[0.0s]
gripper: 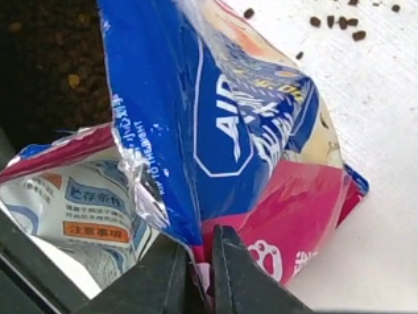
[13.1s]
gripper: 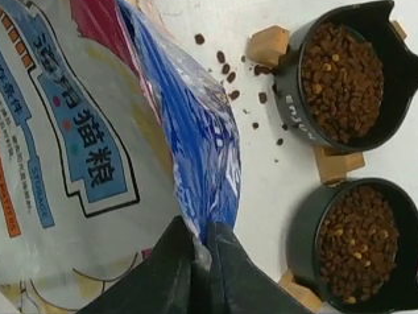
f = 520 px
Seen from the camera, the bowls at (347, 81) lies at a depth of 443 mm.
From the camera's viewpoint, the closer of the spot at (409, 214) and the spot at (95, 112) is the spot at (95, 112).
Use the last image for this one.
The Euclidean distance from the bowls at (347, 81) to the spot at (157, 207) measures 333 mm.
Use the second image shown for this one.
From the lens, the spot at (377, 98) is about 485 mm away.
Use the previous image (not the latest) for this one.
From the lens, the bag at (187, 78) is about 132 mm away.
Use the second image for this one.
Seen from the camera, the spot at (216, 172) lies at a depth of 146 mm.
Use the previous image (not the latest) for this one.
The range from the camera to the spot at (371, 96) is 411 mm.
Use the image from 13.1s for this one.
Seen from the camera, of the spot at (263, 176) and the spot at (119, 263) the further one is the spot at (263, 176).
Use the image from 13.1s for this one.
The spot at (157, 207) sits 148 mm from the camera.
